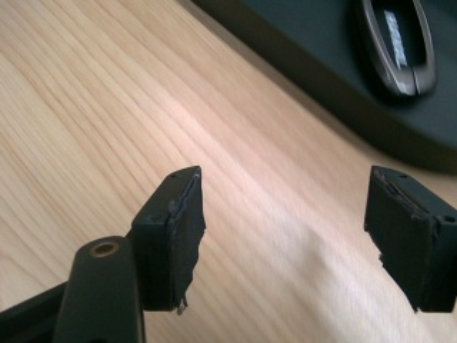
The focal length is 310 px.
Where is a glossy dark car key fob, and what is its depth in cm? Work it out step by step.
Position in the image: (392, 19)
Opposite edges: (367, 52), (430, 39)
Size in the image = sqrt((430 - 367)^2 + (52 - 39)^2) = 64 px
Physical size ≈ 3.6 cm
Depth = focal length * physical size / size in the image = 310 * 3.6 / 64 = 17.4 cm
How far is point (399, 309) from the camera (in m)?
0.137
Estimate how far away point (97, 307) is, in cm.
5.0
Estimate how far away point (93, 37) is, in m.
0.189
